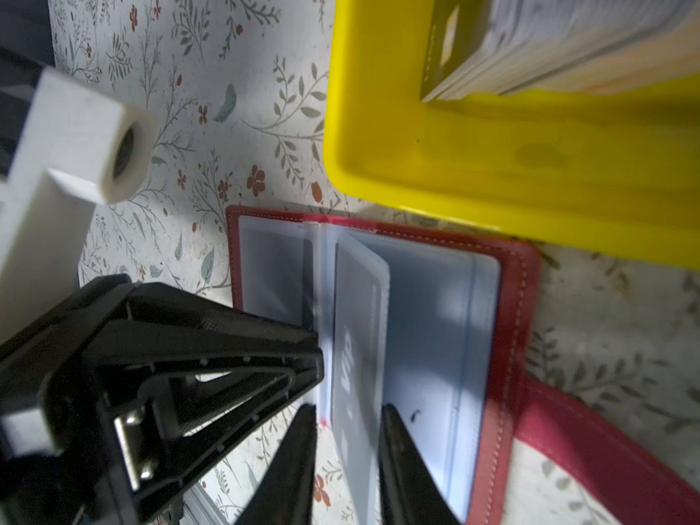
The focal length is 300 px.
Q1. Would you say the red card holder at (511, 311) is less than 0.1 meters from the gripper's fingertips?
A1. yes

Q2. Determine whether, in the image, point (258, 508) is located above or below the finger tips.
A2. below

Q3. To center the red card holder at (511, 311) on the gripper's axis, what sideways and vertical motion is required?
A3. right by 0.050 meters; up by 0.029 meters

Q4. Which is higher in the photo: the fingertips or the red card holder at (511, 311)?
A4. the red card holder at (511, 311)

